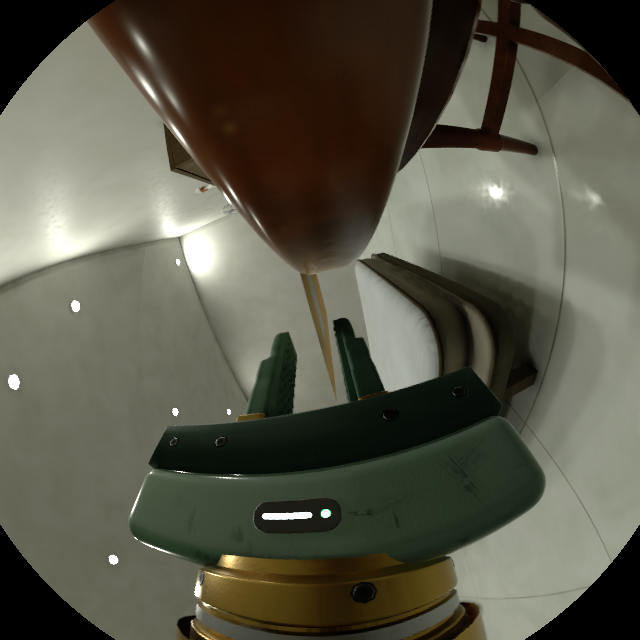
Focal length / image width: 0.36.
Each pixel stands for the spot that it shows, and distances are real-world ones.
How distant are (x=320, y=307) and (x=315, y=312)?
0.06 m

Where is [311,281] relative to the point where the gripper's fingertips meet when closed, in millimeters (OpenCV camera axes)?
(-3, -43, 29)

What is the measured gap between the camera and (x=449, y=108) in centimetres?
38.7

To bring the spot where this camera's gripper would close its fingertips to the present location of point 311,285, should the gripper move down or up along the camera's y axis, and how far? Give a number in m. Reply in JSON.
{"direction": "up", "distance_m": 0.038}

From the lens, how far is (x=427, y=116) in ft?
0.22

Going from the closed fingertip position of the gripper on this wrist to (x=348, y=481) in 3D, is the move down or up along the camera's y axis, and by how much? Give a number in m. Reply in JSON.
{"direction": "down", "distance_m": 0.022}

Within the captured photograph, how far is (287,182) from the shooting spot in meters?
0.03

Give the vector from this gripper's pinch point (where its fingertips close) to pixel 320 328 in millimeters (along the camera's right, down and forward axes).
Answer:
(4, -6, 8)

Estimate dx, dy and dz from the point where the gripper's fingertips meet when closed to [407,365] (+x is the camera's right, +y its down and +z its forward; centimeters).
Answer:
(18.8, 8.4, 30.0)

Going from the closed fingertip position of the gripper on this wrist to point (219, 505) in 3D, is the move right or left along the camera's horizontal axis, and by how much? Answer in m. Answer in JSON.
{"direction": "left", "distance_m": 0.020}

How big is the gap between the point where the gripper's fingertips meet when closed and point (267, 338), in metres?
3.65

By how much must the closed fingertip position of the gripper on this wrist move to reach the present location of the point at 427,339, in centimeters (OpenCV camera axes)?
(17.7, 1.9, 18.8)

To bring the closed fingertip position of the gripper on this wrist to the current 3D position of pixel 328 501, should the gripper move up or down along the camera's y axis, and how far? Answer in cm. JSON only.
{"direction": "down", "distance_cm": 2.5}

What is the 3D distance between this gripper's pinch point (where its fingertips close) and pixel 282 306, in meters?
3.39

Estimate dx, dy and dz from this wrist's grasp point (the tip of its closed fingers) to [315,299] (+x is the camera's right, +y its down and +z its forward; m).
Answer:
(0.000, -0.028, 0.026)

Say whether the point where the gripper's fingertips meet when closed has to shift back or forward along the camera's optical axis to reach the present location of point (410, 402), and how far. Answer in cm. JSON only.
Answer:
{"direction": "back", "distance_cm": 9.6}

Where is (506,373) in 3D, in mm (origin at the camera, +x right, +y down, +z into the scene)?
(319, 92, 293)

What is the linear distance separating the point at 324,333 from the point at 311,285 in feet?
0.14

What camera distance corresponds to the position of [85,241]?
1029 mm

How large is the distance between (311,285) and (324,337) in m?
0.04
